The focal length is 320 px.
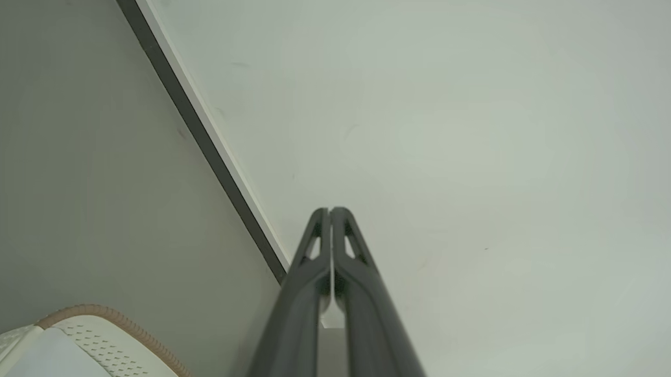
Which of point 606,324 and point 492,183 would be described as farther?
point 606,324

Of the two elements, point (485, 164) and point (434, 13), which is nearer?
point (434, 13)

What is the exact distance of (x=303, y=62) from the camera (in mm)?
646

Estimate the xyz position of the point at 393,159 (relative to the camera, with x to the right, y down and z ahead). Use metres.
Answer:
(0.131, -0.065, 0.721)

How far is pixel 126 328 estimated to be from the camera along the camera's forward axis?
35.2 cm

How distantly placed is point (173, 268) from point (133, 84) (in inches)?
14.99

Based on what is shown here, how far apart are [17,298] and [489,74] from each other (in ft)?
2.697

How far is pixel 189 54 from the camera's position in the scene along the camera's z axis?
0.663m

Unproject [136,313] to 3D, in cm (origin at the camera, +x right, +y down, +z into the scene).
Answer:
(-33.7, 21.2, 51.4)

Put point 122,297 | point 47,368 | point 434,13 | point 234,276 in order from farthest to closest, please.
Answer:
1. point 234,276
2. point 434,13
3. point 122,297
4. point 47,368

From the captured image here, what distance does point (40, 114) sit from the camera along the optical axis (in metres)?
0.443

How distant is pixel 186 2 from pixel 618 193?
39.05 inches

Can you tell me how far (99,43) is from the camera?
0.564m

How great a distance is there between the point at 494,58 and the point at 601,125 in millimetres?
259

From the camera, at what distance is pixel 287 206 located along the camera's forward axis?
0.819m

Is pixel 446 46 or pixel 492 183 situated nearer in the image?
pixel 446 46

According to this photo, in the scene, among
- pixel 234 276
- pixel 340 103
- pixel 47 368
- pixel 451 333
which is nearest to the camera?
pixel 47 368

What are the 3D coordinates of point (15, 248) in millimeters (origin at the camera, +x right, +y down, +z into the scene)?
(-415, 78, 379)

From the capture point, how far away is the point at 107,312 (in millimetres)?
334

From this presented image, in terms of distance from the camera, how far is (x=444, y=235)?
800mm

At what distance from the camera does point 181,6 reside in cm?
61.9

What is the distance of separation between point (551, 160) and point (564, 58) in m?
0.205

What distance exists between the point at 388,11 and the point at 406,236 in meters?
0.512
